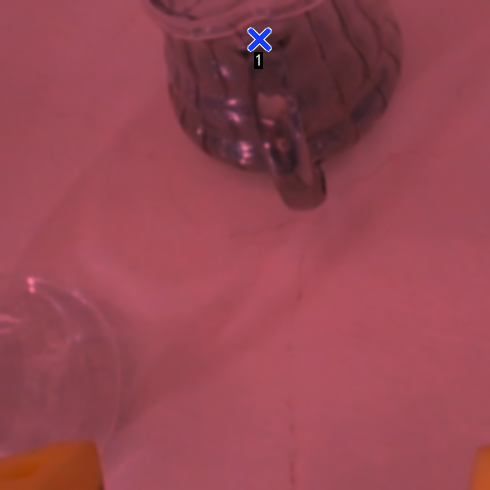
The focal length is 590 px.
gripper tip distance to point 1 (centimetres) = 15.0
